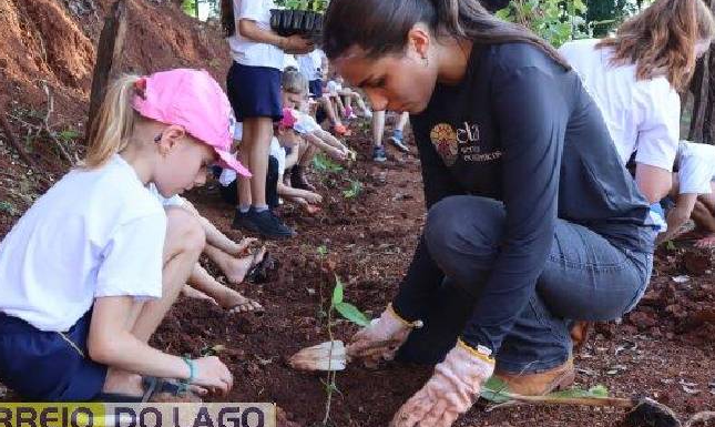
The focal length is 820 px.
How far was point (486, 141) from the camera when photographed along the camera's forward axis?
6.57 feet

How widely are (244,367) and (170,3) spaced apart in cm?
796

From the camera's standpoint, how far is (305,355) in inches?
93.7

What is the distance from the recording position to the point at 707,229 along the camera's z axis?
4527 mm

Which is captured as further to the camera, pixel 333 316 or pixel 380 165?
pixel 380 165

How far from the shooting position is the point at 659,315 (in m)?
2.99

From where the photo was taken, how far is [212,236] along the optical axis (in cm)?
325

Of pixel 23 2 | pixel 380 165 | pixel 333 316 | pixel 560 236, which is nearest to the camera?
pixel 560 236

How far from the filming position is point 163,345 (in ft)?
8.26

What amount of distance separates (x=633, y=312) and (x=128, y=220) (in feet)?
6.50

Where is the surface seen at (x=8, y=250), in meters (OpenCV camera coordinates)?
(-0.76, 0.08, 1.78)

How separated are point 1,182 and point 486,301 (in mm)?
2673

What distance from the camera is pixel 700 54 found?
11.6 ft

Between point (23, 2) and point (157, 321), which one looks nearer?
point (157, 321)

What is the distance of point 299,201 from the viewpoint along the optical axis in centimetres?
505

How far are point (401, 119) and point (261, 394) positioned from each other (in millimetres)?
6354

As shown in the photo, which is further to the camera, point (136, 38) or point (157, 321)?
point (136, 38)

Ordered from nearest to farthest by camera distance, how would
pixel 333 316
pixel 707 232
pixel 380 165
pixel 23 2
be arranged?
pixel 333 316, pixel 707 232, pixel 23 2, pixel 380 165

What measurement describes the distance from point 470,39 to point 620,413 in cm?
108

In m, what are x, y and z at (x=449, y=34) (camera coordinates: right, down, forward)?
(0.21, -0.41, 1.88)

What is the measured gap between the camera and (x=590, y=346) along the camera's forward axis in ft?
8.91

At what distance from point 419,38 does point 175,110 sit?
0.57 meters

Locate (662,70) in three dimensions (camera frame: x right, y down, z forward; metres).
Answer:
(1.20, -0.56, 3.21)
